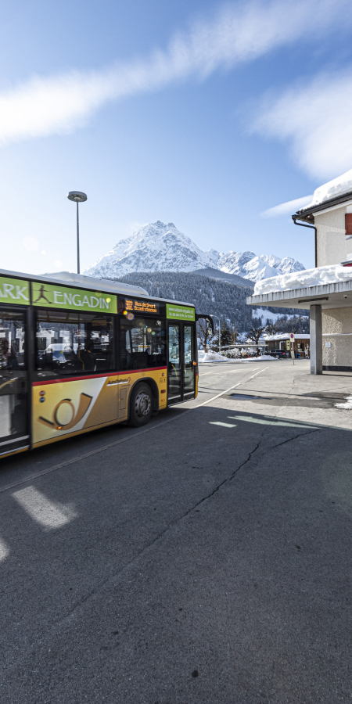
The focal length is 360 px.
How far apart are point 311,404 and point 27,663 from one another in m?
10.3

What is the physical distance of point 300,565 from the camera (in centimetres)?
297

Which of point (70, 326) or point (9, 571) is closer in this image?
point (9, 571)

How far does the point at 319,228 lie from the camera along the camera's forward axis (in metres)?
21.3

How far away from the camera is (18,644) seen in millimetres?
2250

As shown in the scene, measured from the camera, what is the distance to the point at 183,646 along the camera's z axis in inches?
86.1

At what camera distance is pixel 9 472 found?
5.45m

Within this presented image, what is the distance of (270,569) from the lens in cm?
292

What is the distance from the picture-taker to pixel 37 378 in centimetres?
578

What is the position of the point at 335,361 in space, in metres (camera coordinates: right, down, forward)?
(9.73, 0.60, 22.06)

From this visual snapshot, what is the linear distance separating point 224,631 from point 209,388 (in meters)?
13.3

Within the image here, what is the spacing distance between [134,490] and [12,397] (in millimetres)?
2361

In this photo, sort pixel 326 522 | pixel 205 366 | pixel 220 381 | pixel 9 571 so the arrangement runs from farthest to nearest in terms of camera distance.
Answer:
pixel 205 366 > pixel 220 381 > pixel 326 522 > pixel 9 571

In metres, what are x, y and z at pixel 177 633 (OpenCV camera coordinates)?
(0.01, 1.79, 2.29)

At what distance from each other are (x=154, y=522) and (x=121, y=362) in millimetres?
4257

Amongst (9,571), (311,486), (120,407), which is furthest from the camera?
(120,407)

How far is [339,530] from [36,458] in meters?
4.73

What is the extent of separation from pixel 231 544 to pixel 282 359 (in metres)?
50.2

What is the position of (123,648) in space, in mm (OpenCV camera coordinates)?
(-319, 1794, 2182)

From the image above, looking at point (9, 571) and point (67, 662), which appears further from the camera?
point (9, 571)

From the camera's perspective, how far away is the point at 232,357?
57.0 meters

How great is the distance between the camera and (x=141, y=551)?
3201 millimetres

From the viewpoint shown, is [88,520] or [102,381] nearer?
[88,520]
